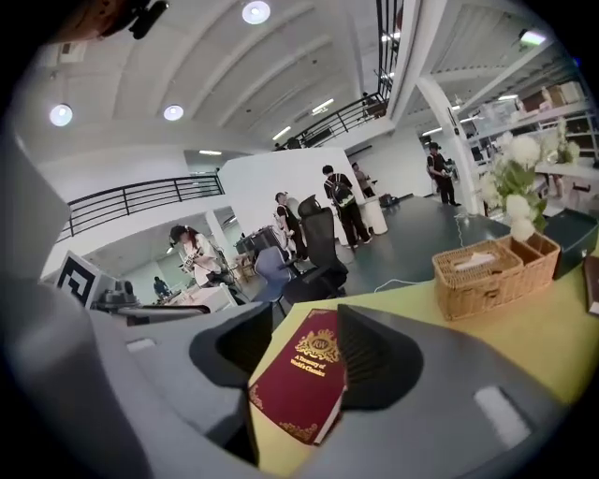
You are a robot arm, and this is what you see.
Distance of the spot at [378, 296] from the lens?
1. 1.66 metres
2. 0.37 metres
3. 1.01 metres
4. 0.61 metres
2
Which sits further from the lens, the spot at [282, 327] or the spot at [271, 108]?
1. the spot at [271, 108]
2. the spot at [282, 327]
1
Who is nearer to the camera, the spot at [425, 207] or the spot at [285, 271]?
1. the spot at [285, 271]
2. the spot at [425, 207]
1
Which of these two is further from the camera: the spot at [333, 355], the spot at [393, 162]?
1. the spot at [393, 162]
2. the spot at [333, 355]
1
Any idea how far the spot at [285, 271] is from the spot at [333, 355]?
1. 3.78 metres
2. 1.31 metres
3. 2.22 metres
2
